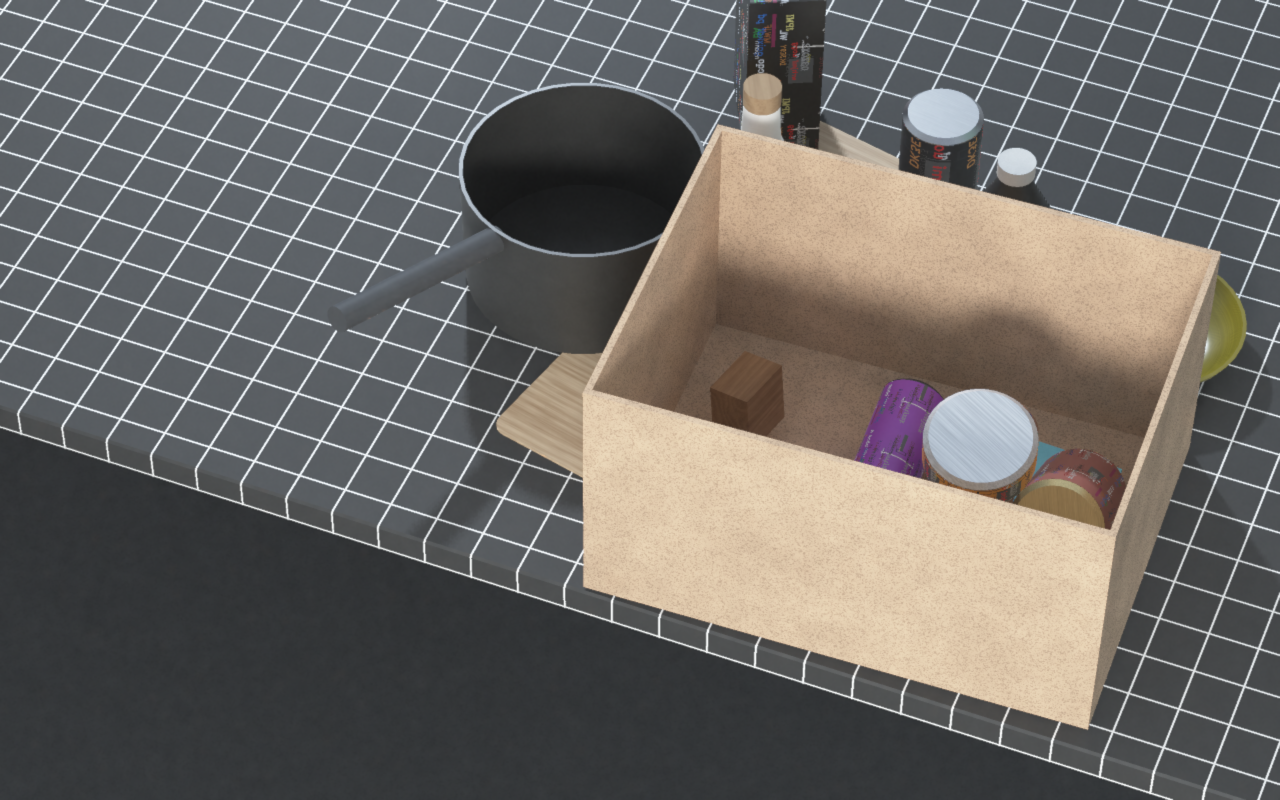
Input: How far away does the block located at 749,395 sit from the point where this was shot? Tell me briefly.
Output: Somewhere near 3.12m.
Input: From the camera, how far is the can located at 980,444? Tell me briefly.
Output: 2.96m or so.
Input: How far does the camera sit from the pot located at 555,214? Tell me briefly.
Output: Approximately 3.36m.
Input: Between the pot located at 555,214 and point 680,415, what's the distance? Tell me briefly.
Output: ~0.48m
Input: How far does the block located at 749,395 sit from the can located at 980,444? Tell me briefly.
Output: My estimate is 0.23m.
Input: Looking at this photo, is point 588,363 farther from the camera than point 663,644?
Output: No.
